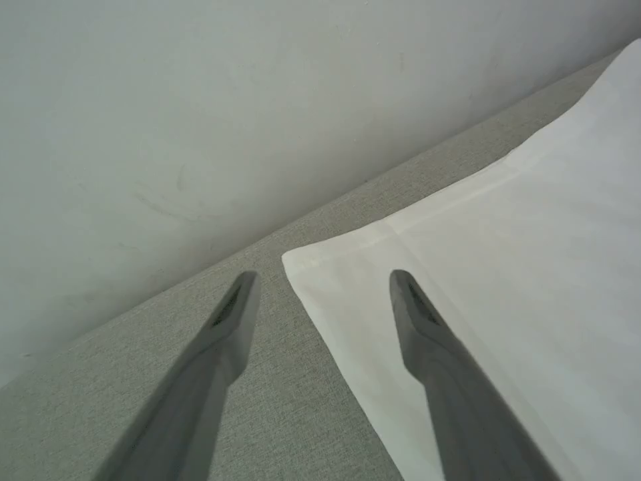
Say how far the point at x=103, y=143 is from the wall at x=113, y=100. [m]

approximately 0.037 m

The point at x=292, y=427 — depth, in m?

approximately 0.199 m

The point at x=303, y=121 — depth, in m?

approximately 0.274 m

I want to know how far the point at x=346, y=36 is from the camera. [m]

approximately 0.225 m

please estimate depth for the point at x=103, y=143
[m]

approximately 0.230 m

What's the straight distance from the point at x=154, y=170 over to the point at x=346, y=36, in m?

approximately 0.178 m

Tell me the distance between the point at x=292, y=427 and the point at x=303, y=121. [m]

approximately 0.225 m

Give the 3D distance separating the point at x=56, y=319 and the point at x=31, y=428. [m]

approximately 0.161 m

